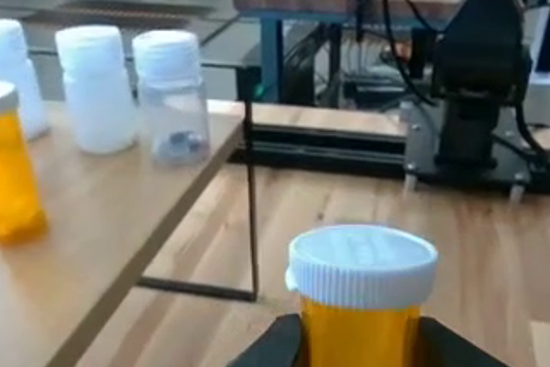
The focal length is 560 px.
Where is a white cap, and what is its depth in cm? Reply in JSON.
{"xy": [364, 266], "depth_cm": 9.5}
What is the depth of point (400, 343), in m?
0.10
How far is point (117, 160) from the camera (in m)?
0.30
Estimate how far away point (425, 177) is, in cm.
56.7
